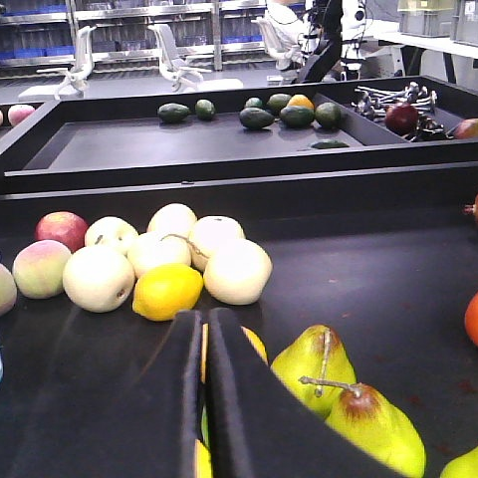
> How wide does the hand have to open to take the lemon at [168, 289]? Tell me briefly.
It's about 73 mm across.
